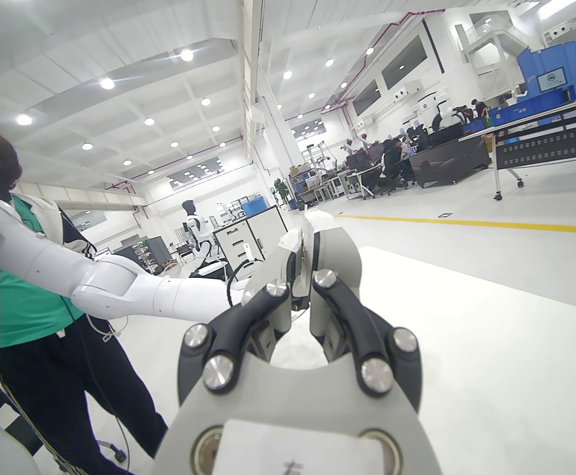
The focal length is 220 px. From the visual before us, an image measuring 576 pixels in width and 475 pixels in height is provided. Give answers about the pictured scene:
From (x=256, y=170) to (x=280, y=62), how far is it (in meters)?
2.913

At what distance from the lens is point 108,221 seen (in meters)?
5.694

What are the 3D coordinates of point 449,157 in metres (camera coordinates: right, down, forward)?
(2.706, -1.120, 3.532)

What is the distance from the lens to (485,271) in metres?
1.359

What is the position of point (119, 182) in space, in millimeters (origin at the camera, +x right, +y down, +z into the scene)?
(-4922, -1192, 5965)

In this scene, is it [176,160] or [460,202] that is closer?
[460,202]

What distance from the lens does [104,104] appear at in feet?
11.596

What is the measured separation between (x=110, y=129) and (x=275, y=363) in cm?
569.3

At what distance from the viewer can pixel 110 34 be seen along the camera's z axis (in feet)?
7.705

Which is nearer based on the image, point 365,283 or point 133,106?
point 365,283

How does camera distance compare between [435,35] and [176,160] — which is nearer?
[435,35]

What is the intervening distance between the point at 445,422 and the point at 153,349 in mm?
2866

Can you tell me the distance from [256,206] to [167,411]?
217.7cm

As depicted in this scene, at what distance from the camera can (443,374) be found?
26.9 cm

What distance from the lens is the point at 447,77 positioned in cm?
489.9

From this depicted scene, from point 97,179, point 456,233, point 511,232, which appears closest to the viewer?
point 511,232

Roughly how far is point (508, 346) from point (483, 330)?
4.1 centimetres

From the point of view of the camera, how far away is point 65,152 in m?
4.143

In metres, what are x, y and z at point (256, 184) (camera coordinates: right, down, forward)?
(-0.987, -1.223, 6.598)

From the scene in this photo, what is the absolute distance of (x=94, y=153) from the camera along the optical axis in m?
4.619

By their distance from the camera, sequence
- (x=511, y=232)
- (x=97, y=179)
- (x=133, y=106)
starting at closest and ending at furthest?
(x=511, y=232), (x=133, y=106), (x=97, y=179)

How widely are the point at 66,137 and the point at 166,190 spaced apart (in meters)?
2.583

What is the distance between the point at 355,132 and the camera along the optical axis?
6.860 metres
